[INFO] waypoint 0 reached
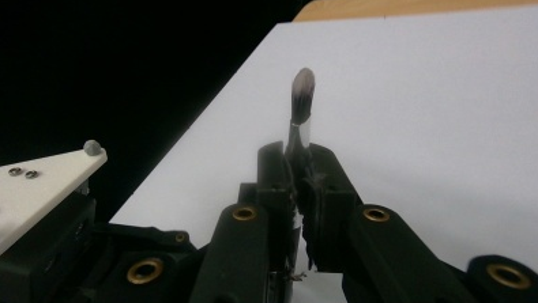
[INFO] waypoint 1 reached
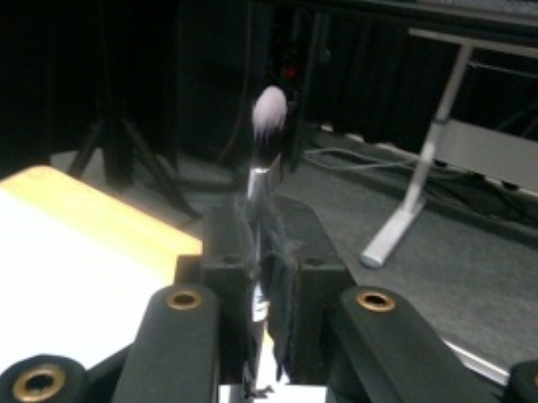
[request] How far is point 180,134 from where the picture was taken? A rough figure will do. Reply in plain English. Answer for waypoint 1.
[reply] 160 centimeters from the camera.
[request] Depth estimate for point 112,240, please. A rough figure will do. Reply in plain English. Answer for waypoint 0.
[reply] It's about 16 centimeters away.
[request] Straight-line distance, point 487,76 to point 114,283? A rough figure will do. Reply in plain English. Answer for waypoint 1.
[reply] The distance is about 167 centimeters.
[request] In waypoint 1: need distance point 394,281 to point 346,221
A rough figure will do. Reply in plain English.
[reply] Around 31 centimeters.
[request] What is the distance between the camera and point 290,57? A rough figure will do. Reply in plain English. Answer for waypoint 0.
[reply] The depth is 44 centimeters.
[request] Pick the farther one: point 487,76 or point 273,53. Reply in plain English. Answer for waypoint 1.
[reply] That would be point 487,76.
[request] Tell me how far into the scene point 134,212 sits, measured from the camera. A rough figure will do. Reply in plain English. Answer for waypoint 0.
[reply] I'd say 39 centimeters.
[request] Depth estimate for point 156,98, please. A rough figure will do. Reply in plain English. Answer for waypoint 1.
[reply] Point 156,98 sits about 144 centimeters away.
